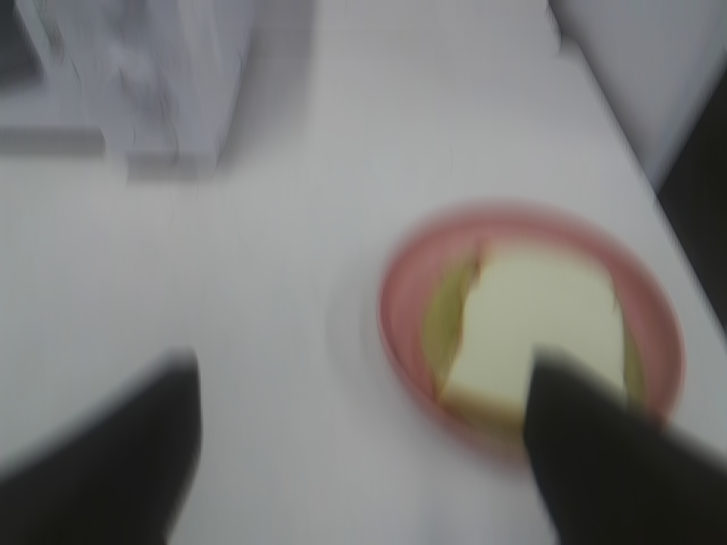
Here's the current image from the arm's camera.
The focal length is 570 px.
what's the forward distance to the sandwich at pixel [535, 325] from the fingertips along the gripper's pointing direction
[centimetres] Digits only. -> 22.3
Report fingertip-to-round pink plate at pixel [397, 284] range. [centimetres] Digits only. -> 31.1
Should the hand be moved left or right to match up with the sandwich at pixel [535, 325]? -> right
